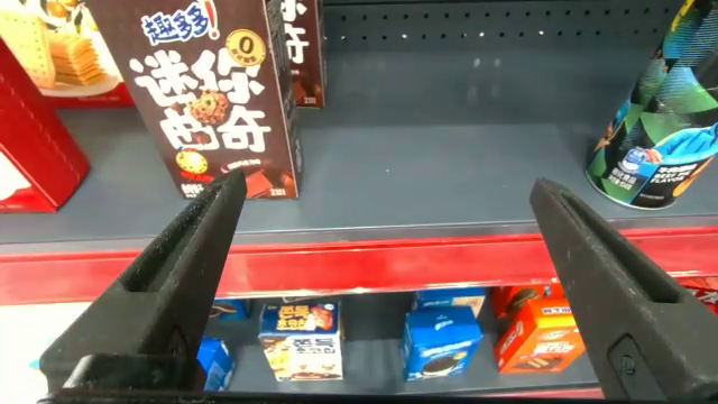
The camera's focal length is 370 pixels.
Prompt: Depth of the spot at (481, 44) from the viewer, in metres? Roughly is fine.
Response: 0.43 metres.

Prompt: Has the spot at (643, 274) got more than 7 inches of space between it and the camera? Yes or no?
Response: No.

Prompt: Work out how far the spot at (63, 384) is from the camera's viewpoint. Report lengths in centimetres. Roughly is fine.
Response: 6 centimetres.

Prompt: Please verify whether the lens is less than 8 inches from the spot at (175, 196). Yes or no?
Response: No.

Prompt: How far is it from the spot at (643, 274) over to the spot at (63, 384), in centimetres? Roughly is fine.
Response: 12 centimetres.

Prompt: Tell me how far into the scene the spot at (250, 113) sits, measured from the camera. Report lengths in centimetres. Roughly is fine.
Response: 23 centimetres.

